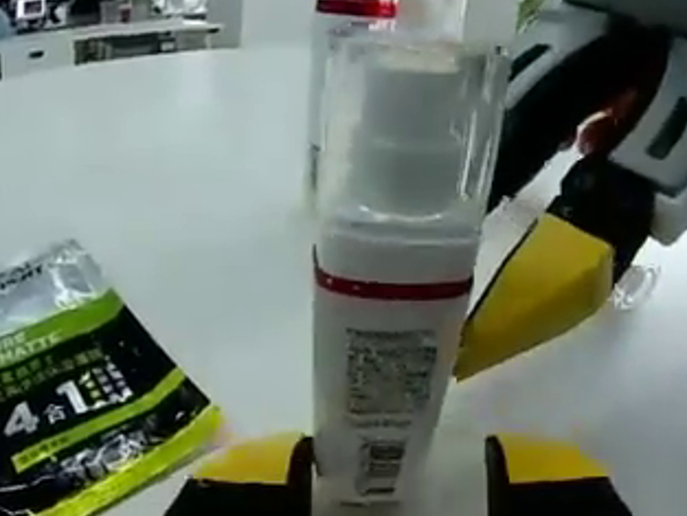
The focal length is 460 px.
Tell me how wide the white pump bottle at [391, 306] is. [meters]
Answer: About 0.03 meters.
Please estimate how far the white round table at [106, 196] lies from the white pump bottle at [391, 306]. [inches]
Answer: Roughly 11 inches.
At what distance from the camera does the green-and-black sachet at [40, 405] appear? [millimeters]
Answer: Close to 119 millimeters.
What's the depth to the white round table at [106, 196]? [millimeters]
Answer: Approximately 268 millimeters.
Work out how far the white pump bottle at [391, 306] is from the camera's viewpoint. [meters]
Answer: It's 0.08 meters away.
